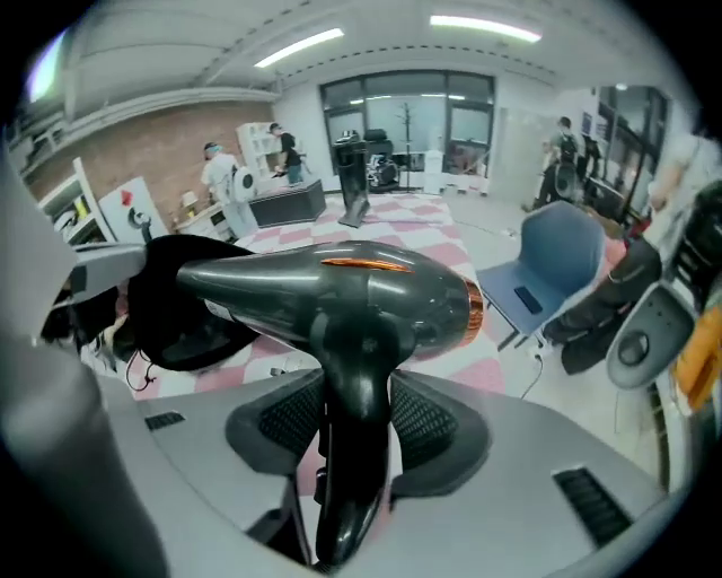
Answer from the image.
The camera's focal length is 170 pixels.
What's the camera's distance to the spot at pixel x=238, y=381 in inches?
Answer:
6.3 in
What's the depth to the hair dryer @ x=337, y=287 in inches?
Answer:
3.9 in
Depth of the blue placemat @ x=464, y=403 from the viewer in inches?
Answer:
I can't see the blue placemat here.
